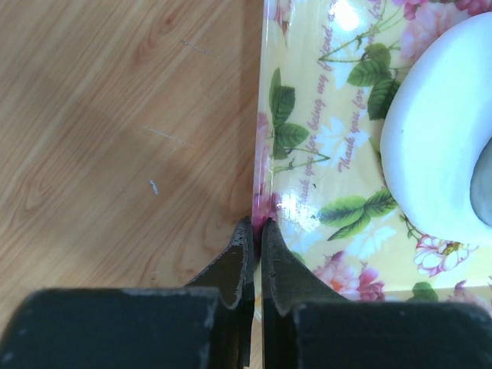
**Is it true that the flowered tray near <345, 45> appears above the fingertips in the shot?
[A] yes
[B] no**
[A]

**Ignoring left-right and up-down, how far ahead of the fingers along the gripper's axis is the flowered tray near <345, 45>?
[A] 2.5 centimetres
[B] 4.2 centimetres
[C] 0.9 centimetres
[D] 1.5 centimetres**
[B]

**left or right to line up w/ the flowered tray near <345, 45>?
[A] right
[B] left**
[A]

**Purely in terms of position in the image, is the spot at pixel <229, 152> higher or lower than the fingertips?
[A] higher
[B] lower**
[A]

